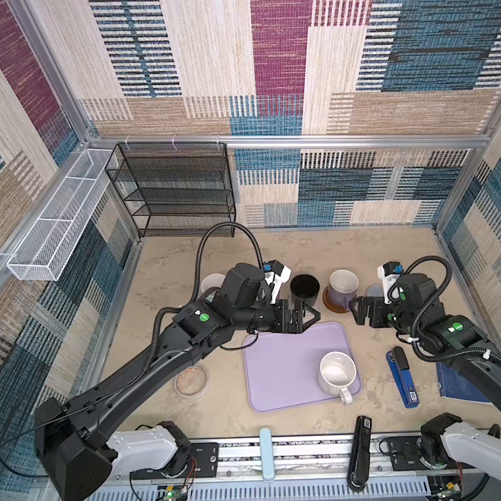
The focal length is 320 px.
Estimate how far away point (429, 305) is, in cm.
58.0
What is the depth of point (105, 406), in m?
0.416
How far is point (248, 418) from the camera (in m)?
0.808
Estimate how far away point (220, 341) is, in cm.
52.3
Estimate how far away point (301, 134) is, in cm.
96.8
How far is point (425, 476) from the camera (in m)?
0.731
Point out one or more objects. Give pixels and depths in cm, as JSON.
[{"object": "white speckled mug", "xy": [337, 369], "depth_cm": 86.6}, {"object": "black mug", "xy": [301, 283], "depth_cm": 94.2}, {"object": "clear glass petri dish", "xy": [192, 383], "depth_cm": 86.4}, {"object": "blue black stapler", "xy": [399, 366], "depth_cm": 84.8}, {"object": "white wire mesh basket", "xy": [43, 253], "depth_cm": 71.2}, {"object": "black wire shelf rack", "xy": [169, 189], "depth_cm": 111.4}]
